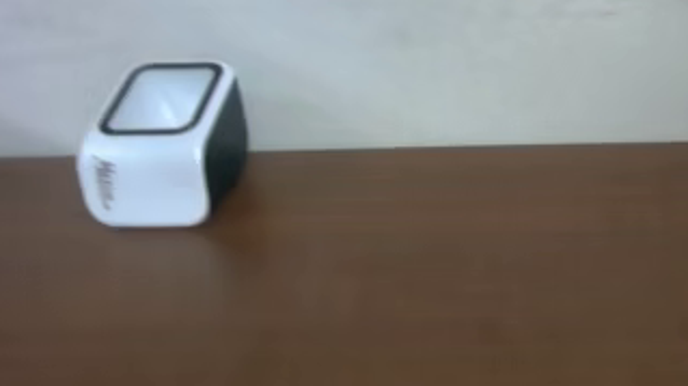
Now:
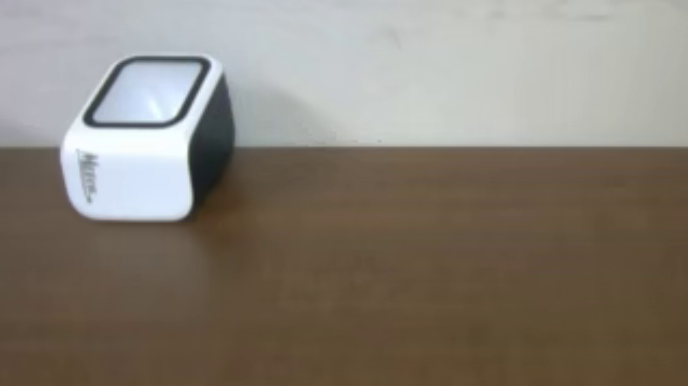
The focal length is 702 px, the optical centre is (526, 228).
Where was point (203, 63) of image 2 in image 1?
[216, 69]
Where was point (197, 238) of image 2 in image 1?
[213, 243]
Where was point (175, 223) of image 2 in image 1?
[192, 228]
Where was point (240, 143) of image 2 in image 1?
[254, 147]
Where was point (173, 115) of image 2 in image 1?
[187, 121]
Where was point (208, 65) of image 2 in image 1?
[220, 71]
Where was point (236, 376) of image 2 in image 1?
[253, 379]
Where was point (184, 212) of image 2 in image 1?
[200, 217]
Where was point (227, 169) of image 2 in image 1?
[242, 173]
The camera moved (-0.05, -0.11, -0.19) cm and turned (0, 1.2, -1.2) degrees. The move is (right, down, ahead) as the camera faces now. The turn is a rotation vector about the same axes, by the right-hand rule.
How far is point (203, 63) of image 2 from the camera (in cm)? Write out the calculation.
In image 1: (216, 69)
Lens distortion: small
Without the rotation = (216, 69) rotated by (0, -1.2, 1.2) degrees = (202, 61)
Parallax in y = 61 − 63 = -2 px, too small to triangulate
Estimated depth ≈ 54.8 cm
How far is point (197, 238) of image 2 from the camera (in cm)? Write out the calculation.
In image 1: (213, 243)
Lens distortion: small
Without the rotation = (213, 243) rotated by (0, -1.2, 1.2) degrees = (195, 236)
Parallax in x = 195 − 197 = -2 px, too small to triangulate
Estimated depth ≈ 48.6 cm
